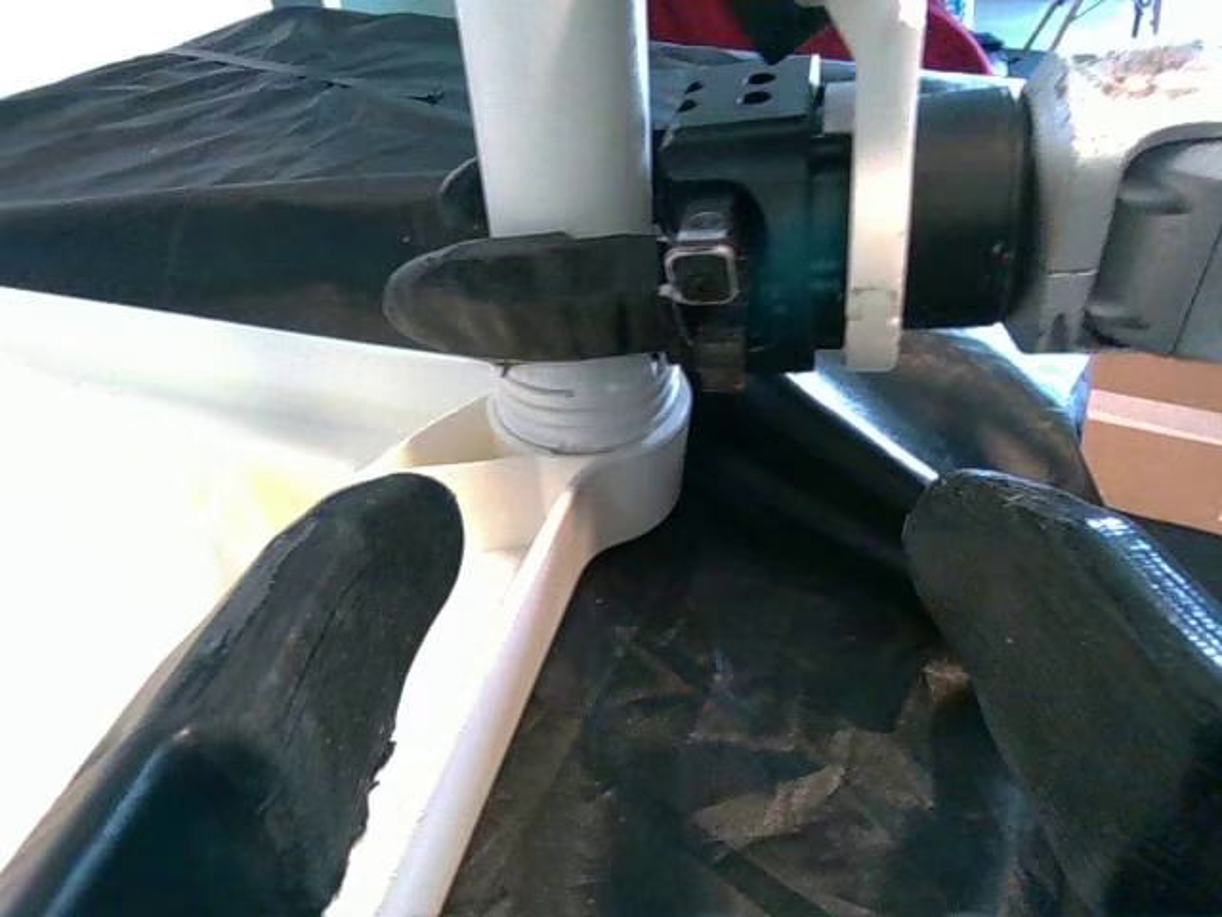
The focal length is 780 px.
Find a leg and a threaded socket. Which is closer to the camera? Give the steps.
Leg: at (552, 115), depth ~ 14.7 cm
Threaded socket: at (590, 428), depth ~ 17.8 cm
Comparison: 14.7 < 17.8
Answer: leg
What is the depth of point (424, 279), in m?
0.150
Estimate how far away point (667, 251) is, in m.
0.138
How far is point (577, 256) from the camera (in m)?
0.143
